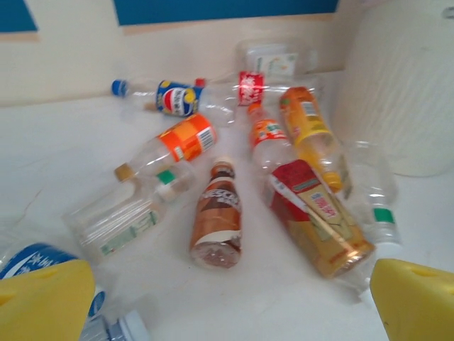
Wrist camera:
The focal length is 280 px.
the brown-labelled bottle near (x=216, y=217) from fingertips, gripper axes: Left by 1.5 cm, down by 10.7 cm and forward by 18.4 cm.
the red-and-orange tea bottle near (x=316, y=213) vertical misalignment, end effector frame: Down by 10.6 cm.
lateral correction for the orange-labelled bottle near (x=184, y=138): Left.
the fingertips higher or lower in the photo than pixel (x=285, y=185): Lower.
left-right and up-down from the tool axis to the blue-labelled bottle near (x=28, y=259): Left by 19.2 cm and down by 11.9 cm.
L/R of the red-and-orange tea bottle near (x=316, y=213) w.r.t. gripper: Right.
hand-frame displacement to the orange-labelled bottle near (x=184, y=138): Left by 6.4 cm, down by 6.0 cm and forward by 30.6 cm.
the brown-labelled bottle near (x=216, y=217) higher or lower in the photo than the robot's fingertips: Higher.
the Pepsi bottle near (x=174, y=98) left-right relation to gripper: Left.
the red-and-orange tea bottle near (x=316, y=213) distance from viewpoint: 31.1 cm.
